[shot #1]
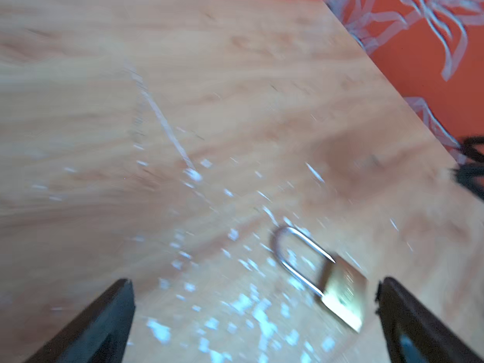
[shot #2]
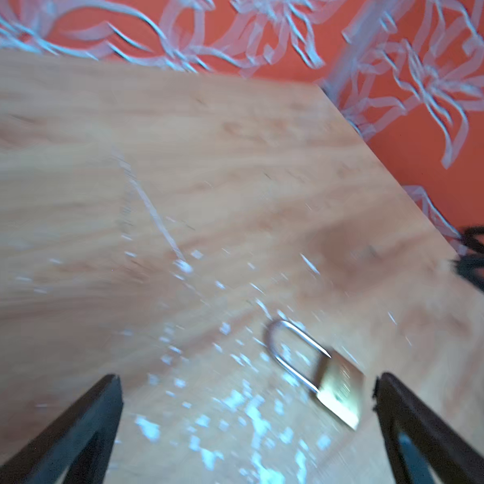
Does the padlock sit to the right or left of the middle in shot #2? Right.
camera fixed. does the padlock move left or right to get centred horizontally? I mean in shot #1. Left.
